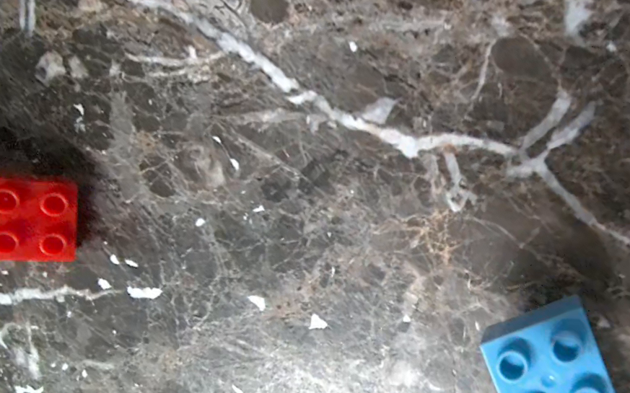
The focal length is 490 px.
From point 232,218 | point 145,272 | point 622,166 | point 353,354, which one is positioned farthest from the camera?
point 145,272

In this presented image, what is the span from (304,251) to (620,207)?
0.122 metres

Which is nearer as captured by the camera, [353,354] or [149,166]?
[353,354]

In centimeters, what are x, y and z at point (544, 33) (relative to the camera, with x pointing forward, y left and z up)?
(16.1, -7.9, 5.2)

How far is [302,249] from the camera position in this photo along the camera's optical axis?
0.204 metres

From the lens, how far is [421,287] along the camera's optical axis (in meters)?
0.183

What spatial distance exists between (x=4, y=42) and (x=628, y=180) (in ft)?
0.907

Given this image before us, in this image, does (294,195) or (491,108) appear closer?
(491,108)

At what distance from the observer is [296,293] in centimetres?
20.7

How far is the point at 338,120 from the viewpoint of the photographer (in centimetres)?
19.6

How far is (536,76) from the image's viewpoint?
0.163m

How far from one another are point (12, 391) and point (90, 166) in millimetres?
125

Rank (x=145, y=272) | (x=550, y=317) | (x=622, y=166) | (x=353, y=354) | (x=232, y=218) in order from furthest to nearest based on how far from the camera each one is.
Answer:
(x=145, y=272) > (x=232, y=218) > (x=353, y=354) > (x=622, y=166) > (x=550, y=317)

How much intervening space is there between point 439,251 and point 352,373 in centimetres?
6.2

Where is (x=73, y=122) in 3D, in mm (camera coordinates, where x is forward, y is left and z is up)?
(251, 105, 29)

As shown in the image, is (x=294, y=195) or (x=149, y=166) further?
(x=149, y=166)

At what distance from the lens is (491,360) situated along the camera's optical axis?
0.134 metres

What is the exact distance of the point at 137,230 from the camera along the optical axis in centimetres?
24.0

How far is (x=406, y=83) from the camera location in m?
0.183

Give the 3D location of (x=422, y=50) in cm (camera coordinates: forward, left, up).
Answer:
(18.0, -4.1, 4.9)

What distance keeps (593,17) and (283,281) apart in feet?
0.488

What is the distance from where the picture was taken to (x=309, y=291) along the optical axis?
0.204 metres

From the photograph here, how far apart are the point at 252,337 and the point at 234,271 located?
0.092 feet
